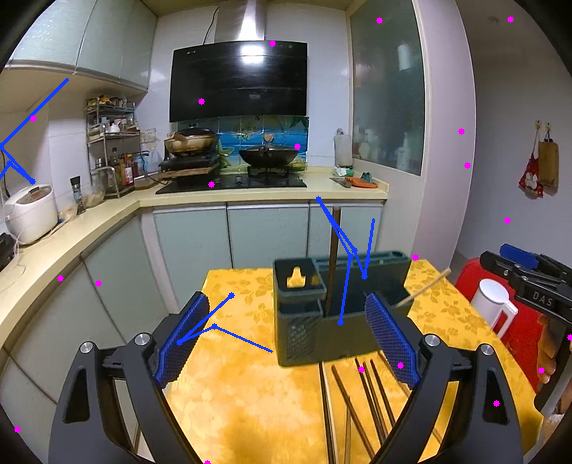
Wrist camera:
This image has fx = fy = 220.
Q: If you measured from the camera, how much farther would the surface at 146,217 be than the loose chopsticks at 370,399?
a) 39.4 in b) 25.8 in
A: b
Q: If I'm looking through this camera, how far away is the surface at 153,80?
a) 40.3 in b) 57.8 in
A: a
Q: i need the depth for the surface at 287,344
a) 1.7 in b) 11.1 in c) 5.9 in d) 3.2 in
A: b
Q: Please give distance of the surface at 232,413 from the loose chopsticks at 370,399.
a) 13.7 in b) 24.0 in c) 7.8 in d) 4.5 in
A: c
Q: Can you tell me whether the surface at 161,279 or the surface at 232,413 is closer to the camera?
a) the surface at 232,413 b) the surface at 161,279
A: a
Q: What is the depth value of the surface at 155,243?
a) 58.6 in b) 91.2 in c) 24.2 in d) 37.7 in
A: d
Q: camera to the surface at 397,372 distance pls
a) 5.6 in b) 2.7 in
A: b
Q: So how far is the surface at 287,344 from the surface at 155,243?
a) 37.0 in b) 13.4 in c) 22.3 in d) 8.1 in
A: a
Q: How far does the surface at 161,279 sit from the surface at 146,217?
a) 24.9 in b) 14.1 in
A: b
